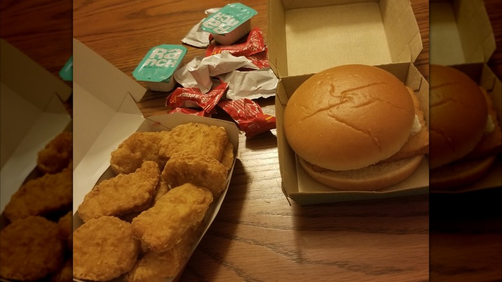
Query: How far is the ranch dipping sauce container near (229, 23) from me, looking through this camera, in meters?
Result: 0.498 m.
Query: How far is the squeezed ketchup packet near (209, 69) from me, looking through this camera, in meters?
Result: 0.465 m.
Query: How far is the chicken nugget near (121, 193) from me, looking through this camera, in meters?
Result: 0.375 m.
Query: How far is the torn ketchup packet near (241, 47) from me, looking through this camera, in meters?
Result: 0.485 m.
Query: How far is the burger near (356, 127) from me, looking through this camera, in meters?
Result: 0.357 m.
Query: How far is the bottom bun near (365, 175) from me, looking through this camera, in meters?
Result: 0.370 m.
